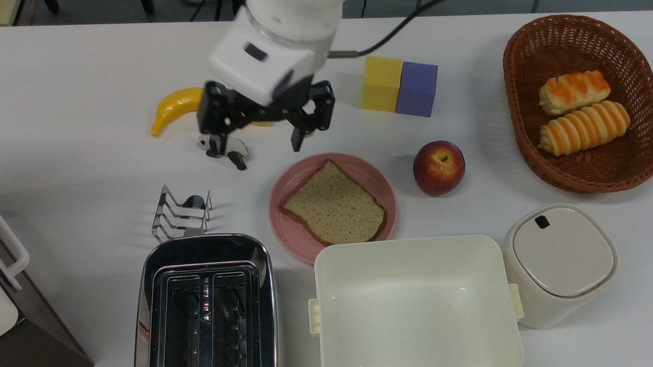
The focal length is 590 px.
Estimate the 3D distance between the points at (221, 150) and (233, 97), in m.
0.088
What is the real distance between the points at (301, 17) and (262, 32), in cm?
4.2
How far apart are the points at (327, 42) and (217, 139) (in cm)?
19.8
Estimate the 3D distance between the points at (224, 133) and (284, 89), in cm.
11.3
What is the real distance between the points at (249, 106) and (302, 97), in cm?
6.2
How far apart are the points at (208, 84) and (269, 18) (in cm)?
13.5
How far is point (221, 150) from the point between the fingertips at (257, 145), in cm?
4.8
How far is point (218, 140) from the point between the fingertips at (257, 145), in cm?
5.6
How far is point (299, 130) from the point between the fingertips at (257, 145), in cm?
5.6
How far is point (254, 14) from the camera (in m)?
0.522
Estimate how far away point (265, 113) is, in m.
0.643
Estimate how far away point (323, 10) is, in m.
0.510
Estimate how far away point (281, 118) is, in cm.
67.1
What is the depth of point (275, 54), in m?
0.525
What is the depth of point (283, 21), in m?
0.511
